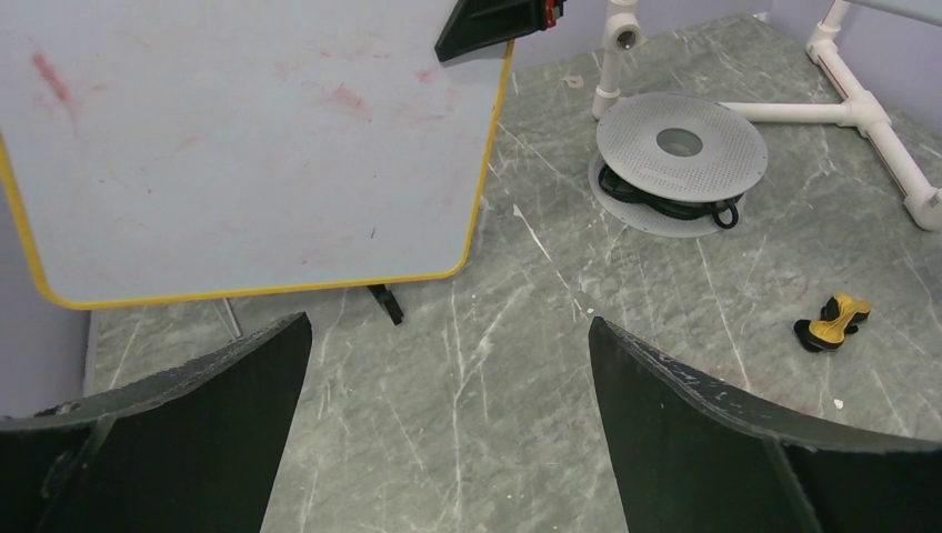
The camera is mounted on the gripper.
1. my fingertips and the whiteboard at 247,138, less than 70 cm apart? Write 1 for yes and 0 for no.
1
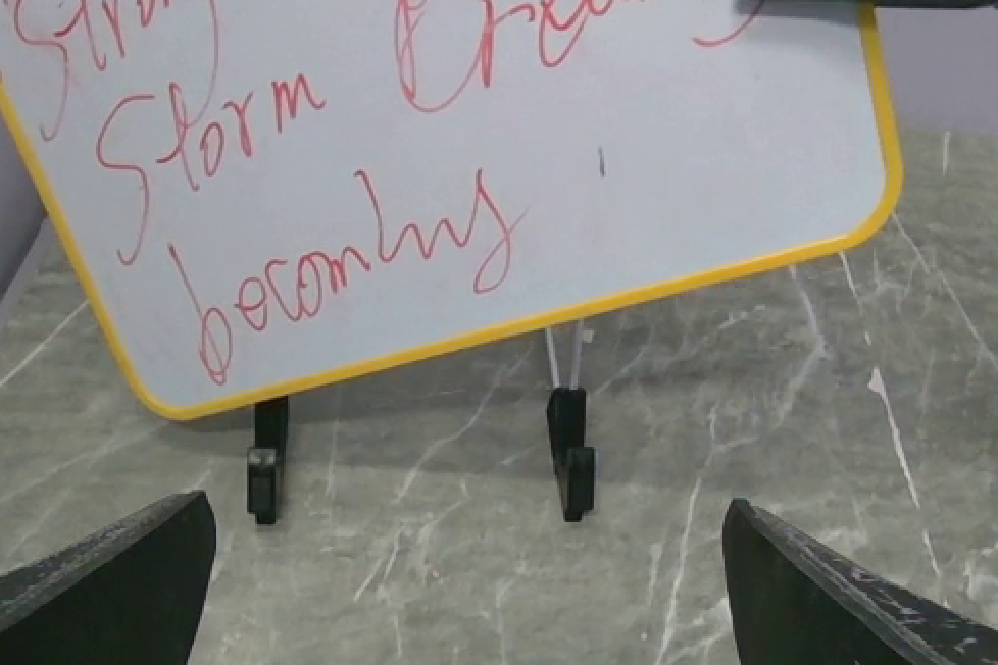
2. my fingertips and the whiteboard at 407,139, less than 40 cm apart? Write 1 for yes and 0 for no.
1
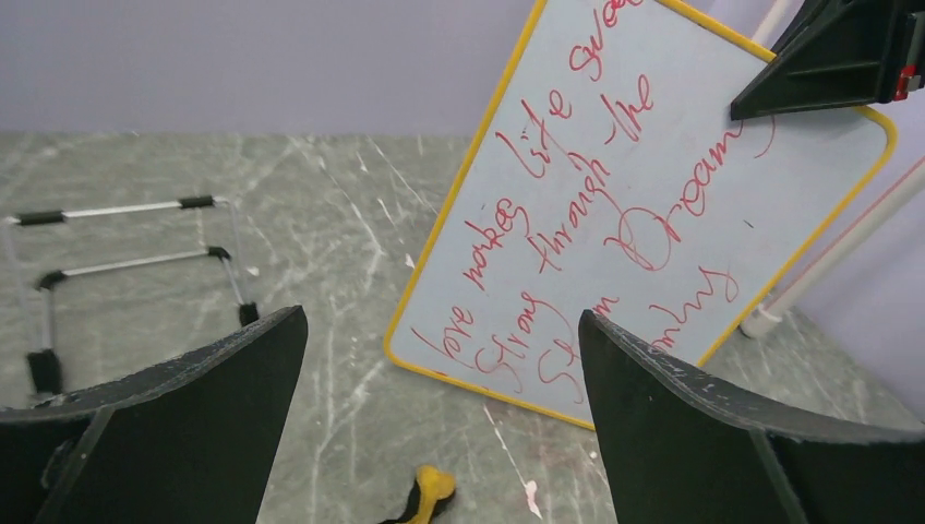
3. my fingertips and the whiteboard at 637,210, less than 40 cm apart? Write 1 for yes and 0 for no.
1
